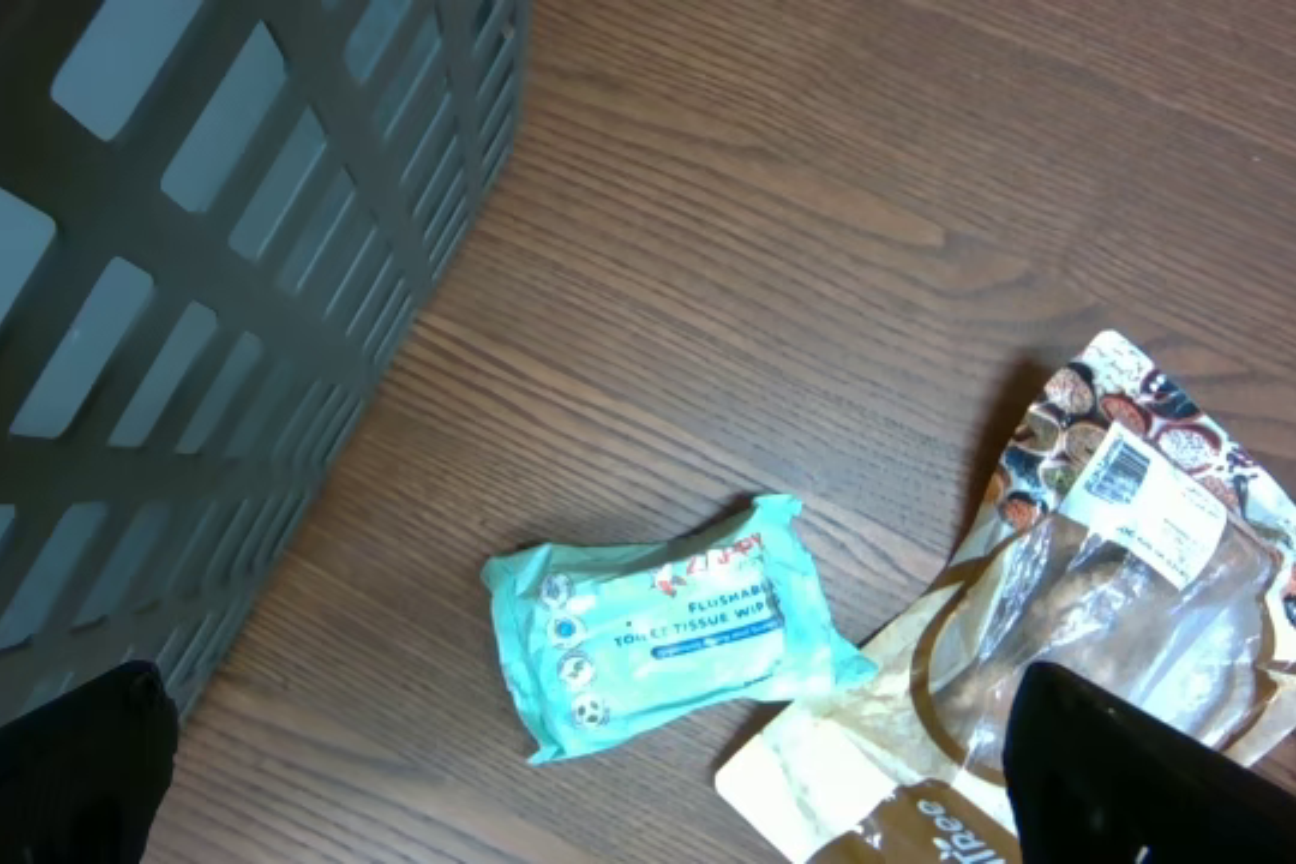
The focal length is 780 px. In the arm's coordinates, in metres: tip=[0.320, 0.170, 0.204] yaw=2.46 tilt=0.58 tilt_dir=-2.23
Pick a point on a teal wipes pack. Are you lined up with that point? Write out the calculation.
Teal wipes pack: pixel (651, 632)
Going straight down, the gripper lands at: (559, 595)
Error right in the image ≈ 0.033 m
Error up in the image ≈ -0.012 m
Image right, in the arm's axes = (cos(yaw), sin(yaw)) = (cos(2.46), sin(2.46)) = (-0.777, 0.630)
Image up, in the arm's axes = (-sin(yaw), cos(yaw)) = (-0.630, -0.777)
Move = error right · image right + error up · image up = 0.033 · (-0.777, 0.630) + (-0.012) · (-0.630, -0.777) = (-0.018, 0.030) m
New position = tip + move = (0.320, 0.170) + (-0.018, 0.030) = (0.302, 0.200) m
Length of the move = √((-0.018)² + 0.030²) = 0.035 m
Lined up (within 0.02 m)? 0.035 ≥ 0.02, so no
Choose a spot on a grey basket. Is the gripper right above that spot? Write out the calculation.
Grey basket: pixel (133, 207)
Going straight down, the gripper lands at: (559, 595)
Error right in the image ≈ -0.059 m
Error up in the image ≈ 0.066 m
Image right, in the arm's axes = (cos(yaw), sin(yaw)) = (cos(2.46), sin(2.46)) = (-0.777, 0.630)
Image up, in the arm's axes = (-sin(yaw), cos(yaw)) = (-0.630, -0.777)
Move = error right · image right + error up · image up = -0.059 · (-0.777, 0.630) + 0.066 · (-0.630, -0.777) = (0.004, -0.088) m
New position = tip + move = (0.320, 0.170) + (0.004, -0.088) = (0.324, 0.082) m
Length of the move = √(0.004² + (-0.088)²) = 0.088 m
Lined up (within 0.02 m)? 0.088 ≥ 0.02, so no
